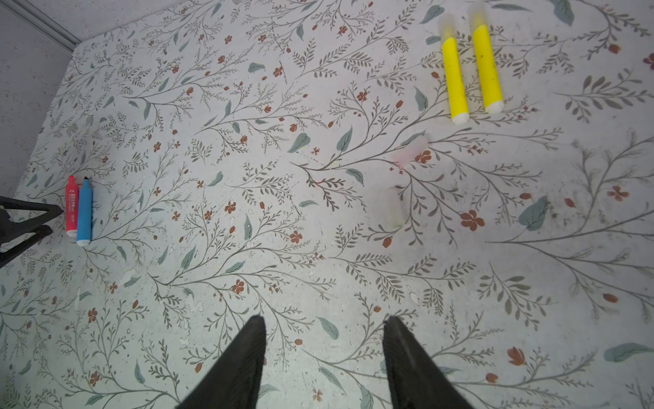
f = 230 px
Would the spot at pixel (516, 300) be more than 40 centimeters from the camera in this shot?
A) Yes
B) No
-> B
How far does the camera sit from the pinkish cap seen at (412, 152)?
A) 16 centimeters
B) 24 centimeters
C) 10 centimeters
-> B
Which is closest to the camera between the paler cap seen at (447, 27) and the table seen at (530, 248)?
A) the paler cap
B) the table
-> B
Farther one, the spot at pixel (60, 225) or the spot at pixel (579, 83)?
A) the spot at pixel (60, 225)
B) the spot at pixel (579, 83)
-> A
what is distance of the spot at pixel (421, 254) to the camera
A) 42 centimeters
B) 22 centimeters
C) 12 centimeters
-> B
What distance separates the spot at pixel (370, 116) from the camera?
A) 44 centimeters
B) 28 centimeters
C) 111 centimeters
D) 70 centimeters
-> B
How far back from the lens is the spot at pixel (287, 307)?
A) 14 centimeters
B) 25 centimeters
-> B
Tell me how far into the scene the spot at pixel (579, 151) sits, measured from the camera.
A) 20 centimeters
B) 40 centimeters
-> A
